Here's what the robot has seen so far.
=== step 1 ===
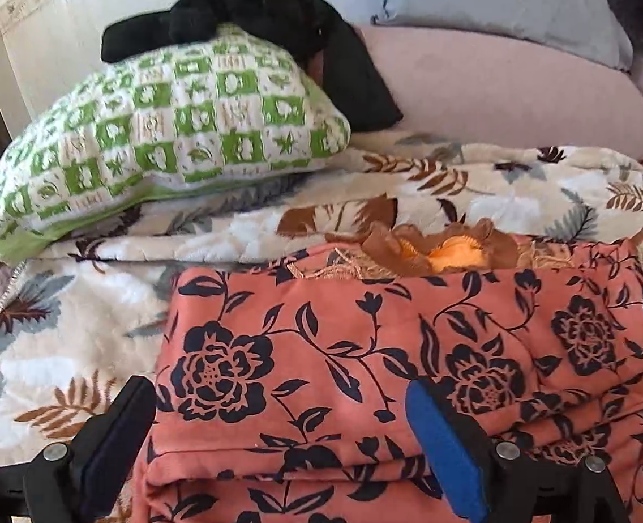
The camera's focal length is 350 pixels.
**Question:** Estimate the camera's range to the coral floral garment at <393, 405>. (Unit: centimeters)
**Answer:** About 19.6 cm.

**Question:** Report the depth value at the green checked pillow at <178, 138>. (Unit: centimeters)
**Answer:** About 33.7 cm.

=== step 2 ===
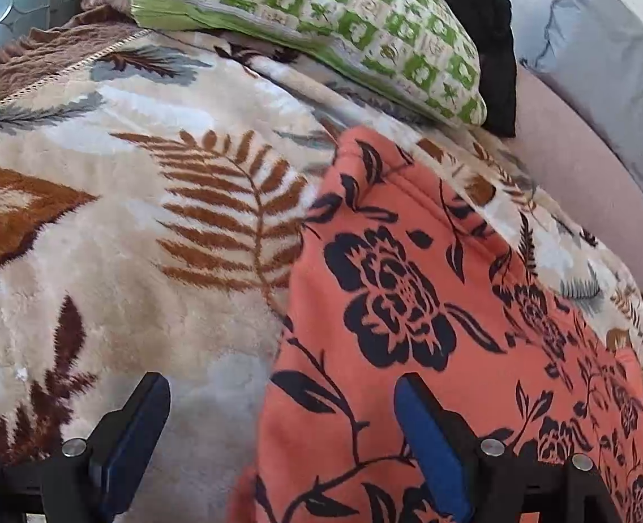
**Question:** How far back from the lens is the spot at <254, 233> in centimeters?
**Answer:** About 20.0 cm.

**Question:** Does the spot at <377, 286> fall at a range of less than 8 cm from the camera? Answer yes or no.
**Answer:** No.

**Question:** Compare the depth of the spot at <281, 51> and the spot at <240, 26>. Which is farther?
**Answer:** The spot at <281, 51>.

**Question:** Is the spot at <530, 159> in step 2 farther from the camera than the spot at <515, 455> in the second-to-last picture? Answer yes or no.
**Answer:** Yes.

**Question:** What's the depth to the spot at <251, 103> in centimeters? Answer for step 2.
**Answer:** About 30.8 cm.

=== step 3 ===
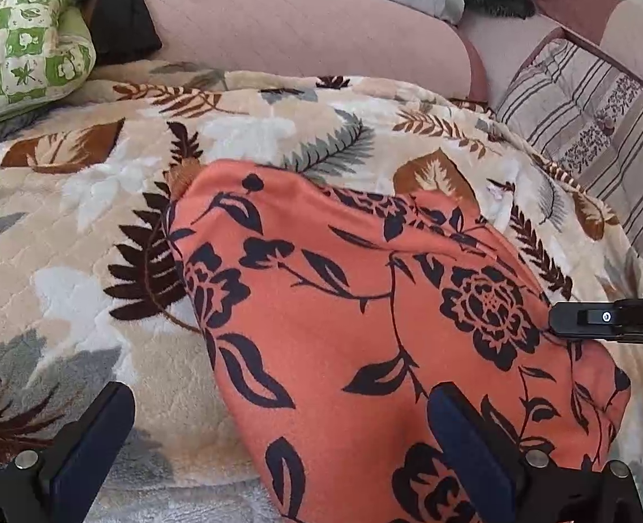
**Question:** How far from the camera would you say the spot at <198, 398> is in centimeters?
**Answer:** About 15.0 cm.

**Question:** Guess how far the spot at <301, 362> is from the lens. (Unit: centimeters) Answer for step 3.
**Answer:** About 11.8 cm.

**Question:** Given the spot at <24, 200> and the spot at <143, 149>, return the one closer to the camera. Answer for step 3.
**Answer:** The spot at <24, 200>.

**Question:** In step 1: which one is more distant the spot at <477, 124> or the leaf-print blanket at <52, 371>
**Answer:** The spot at <477, 124>.

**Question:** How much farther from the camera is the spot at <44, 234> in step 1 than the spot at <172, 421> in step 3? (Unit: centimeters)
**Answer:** 19.5 cm.

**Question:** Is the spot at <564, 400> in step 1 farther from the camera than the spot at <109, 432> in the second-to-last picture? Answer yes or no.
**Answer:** Yes.

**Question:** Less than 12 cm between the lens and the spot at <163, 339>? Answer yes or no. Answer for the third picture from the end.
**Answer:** No.

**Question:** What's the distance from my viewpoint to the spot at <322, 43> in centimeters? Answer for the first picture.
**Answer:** About 47.2 cm.

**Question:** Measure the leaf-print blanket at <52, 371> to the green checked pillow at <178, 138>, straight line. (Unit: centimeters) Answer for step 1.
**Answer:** About 27.3 cm.

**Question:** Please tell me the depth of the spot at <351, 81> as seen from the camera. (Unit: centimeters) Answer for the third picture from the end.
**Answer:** About 45.8 cm.

